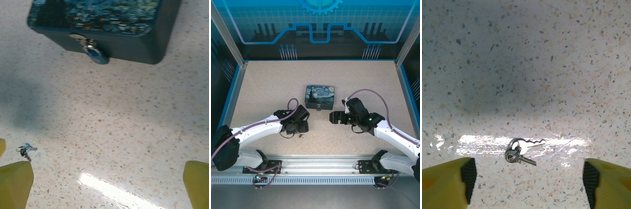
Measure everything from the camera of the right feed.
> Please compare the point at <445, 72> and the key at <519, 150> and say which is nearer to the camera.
The point at <445, 72> is nearer.
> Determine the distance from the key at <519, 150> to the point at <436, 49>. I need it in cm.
It comes to 10.5 centimeters.
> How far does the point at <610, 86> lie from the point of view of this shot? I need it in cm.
It's 15.1 centimeters away.
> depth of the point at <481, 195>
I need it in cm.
The point at <481, 195> sits about 15.4 centimeters away.
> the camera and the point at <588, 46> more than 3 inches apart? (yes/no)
yes
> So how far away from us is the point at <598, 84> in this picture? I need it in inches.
Roughly 5.9 inches from the viewpoint.
